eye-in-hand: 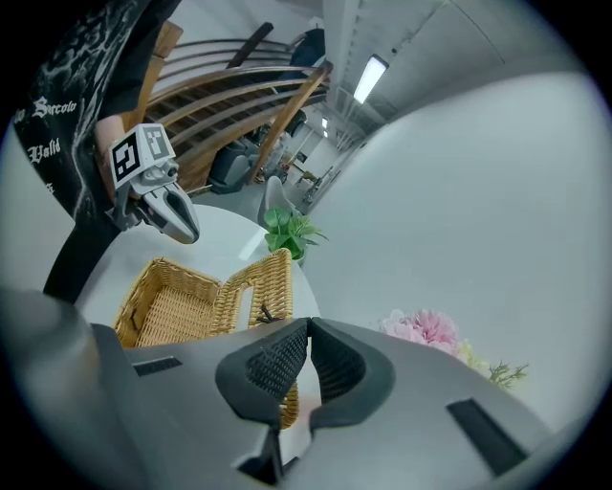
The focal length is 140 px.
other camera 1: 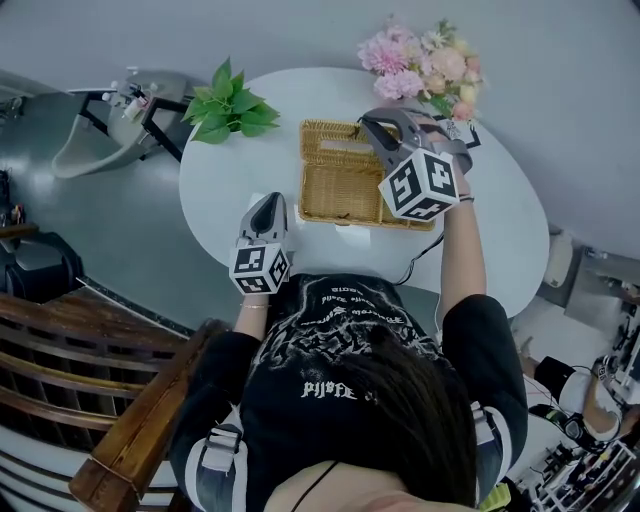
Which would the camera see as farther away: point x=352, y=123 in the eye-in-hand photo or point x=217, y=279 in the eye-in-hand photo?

point x=352, y=123 in the eye-in-hand photo

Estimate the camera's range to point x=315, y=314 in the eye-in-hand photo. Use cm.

around 39.9 centimeters

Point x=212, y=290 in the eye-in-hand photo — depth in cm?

around 21.0 centimeters

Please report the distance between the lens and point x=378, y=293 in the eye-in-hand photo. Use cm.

around 37.2 centimeters

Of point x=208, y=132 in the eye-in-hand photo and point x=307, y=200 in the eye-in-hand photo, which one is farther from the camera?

point x=307, y=200 in the eye-in-hand photo

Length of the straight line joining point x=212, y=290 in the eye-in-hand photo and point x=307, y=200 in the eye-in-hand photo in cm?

around 374.4 centimeters

